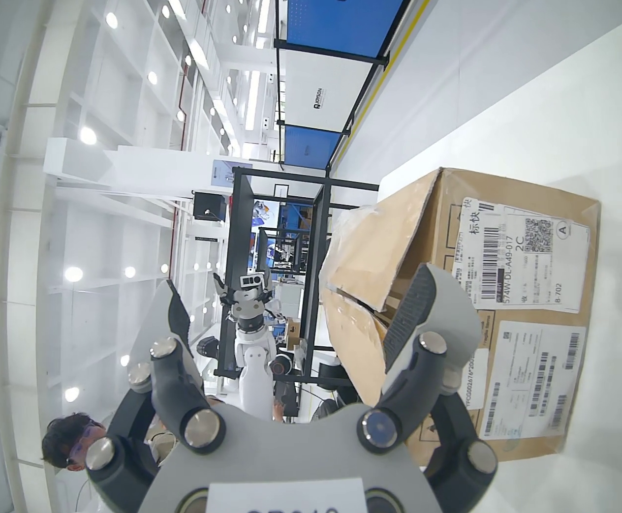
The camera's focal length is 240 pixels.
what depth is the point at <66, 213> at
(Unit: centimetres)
270.9 cm.
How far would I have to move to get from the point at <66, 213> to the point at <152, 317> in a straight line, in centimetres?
397.8 cm.
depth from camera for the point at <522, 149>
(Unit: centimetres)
27.2 cm.
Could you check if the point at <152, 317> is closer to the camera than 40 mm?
No.
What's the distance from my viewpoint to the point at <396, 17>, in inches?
74.7 in.
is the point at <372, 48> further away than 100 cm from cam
Yes.
